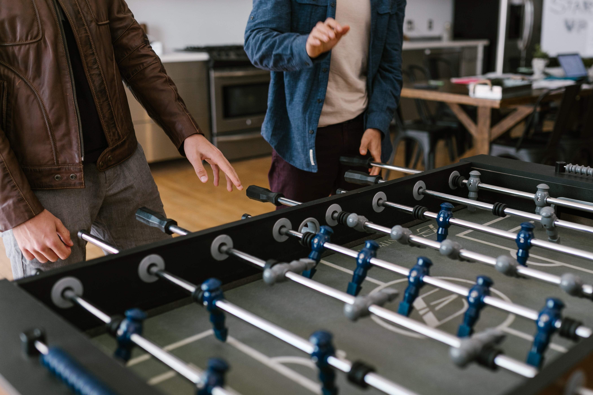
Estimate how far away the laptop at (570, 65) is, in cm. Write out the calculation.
Edges: (557, 55), (586, 76)
Actual span ≈ 25.8 cm
Span in the image = √((586 − 557)² + (76 − 55)²) = 36 px
Focal length ≈ 560 px
Depth = focal length × actual span / span in the image = 560 × 25.8 / 36 = 401.3 cm
